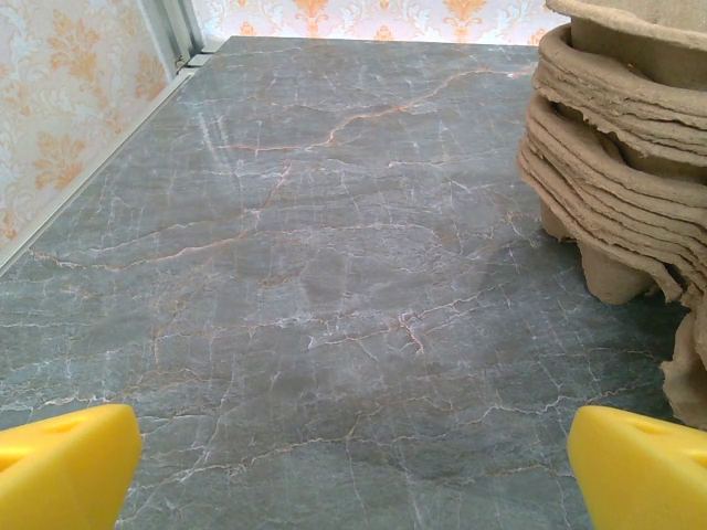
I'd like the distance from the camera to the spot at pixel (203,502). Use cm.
15.6cm

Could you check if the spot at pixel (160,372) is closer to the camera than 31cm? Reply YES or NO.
YES

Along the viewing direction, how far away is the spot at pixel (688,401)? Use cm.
13.0cm

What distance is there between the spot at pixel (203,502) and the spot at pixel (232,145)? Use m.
0.226m

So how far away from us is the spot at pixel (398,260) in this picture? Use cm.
22.3cm

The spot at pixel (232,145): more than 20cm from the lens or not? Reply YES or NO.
YES

